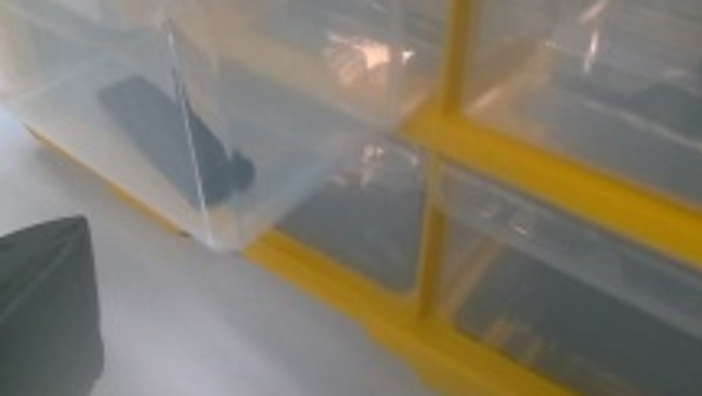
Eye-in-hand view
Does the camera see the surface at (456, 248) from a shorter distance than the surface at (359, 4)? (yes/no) No
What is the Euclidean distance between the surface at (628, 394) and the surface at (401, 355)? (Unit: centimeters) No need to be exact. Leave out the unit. 9
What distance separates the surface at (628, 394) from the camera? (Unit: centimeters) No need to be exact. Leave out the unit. 24
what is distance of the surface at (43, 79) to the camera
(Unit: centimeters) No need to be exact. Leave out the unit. 19
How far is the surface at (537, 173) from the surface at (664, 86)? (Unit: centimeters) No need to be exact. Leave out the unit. 4
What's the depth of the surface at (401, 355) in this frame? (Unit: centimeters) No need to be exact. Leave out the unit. 29
